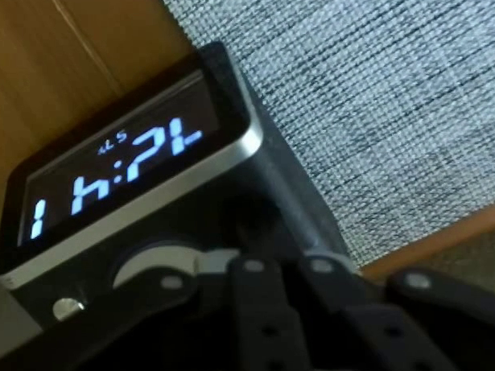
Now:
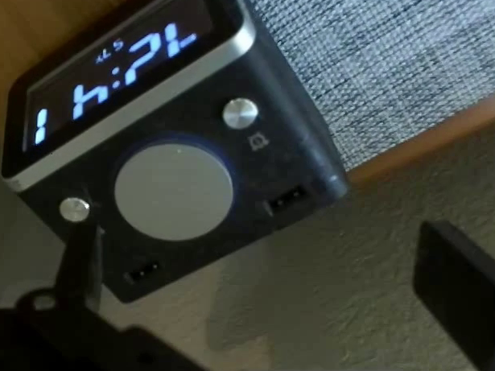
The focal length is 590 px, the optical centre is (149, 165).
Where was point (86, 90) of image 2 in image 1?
[87, 183]
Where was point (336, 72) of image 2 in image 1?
[345, 167]
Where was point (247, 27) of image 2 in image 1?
[255, 128]
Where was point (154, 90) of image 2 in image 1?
[157, 189]
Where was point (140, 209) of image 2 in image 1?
hidden
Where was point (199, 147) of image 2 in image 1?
[202, 249]
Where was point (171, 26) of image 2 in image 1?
[176, 120]
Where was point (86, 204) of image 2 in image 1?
[81, 305]
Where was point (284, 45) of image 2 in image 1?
[292, 139]
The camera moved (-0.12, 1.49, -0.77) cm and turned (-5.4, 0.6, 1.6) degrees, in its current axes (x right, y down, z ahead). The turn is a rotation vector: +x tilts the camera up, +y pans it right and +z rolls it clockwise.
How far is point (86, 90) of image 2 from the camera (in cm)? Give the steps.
Same point in image 1: (87, 183)
Lens distortion: small
With the camera's turn undone = (87, 183) rotated by (5.4, -0.6, -1.6) degrees = (80, 129)
Parallax in y = 129 - 90 = 39 px
Pixels from centre = 129 - 165 = -36 px
Depth = (focal length * move down - pixels from centre * move ahead) / parallax = (590 * 1.49 - (-36) * (-0.77)) / 39 = (879.1 - 27.72) / 39 = 851.38 / 39 = 21.8 cm
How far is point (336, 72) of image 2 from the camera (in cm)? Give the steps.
Same point in image 1: (345, 167)
Lens distortion: small
With the camera's turn undone = (345, 167) rotated by (5.4, -0.6, -1.6) degrees = (338, 106)
Parallax in y = 106 - 72 = 34 px
Pixels from centre = 106 - 165 = -59 px
Depth = (focal length * move down - pixels from centre * move ahead) / parallax = (590 * 1.49 - (-59) * (-0.77)) / 34 = (879.1 - 45.43) / 34 = 833.67 / 34 = 24.5 cm
